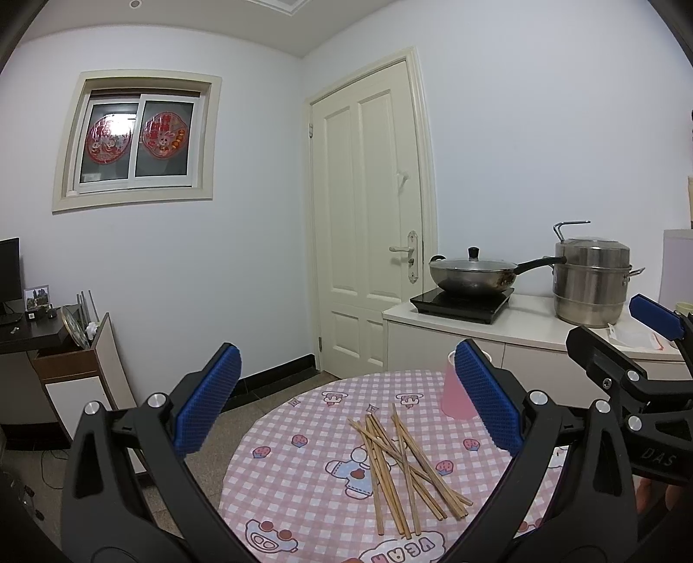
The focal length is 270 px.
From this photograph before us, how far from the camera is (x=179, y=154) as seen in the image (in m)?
1.298

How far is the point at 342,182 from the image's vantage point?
159.1 centimetres

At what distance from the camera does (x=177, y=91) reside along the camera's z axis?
3.927ft

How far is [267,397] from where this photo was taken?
5.115ft

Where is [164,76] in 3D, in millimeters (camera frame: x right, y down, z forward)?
(-1124, -1166, 1021)

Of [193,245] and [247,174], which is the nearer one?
[193,245]

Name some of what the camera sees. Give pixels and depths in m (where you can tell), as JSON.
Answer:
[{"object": "pink cup", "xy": [454, 400], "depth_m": 0.395}, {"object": "cabinet", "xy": [82, 381]}, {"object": "pink checked cloth", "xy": [303, 476], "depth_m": 0.284}, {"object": "shut door", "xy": [372, 225], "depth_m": 1.466}]

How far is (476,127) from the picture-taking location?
0.977 metres

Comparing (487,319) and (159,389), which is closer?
(487,319)

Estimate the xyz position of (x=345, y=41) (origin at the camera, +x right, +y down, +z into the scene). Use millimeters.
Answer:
(-23, -1611, 1408)

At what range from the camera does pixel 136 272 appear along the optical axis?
1115 millimetres

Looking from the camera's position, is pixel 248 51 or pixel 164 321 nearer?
pixel 164 321

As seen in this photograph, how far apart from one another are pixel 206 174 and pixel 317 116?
2.859 ft

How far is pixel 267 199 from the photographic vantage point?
1.672 metres

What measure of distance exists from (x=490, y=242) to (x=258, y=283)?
4.485 ft

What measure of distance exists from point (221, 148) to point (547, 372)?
1.868 m

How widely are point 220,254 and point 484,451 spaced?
5.161ft

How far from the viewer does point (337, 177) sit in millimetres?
1620
